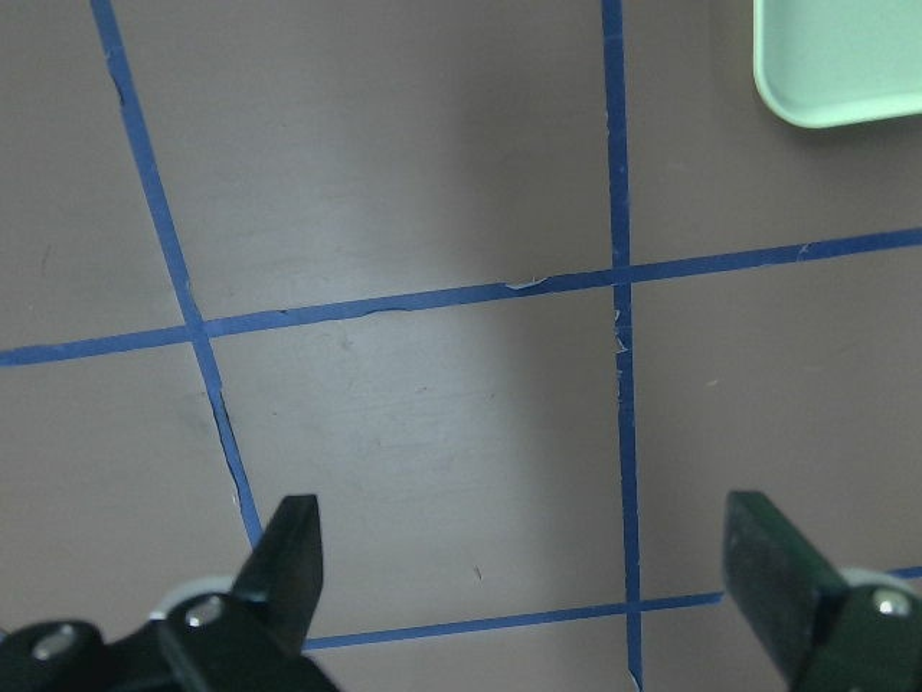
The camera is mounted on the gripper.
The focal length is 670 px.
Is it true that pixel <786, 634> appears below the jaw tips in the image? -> yes
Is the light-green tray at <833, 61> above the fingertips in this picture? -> yes
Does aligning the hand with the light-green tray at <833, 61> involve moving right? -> yes
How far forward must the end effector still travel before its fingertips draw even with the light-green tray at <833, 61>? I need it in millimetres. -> ~211mm
